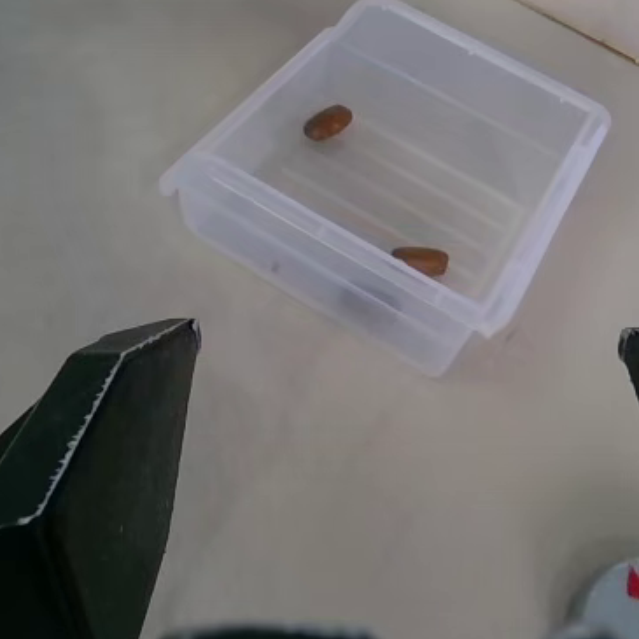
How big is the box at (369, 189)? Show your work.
Actual size: about 10.5 cm
Opposite edges: (306, 301), (461, 31)
Size in pixels = sqrt((461 - 306)^2 + (301 - 31)^2) = 311 px
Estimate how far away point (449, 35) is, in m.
0.23
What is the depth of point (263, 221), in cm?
19.1
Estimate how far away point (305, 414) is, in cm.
19.5
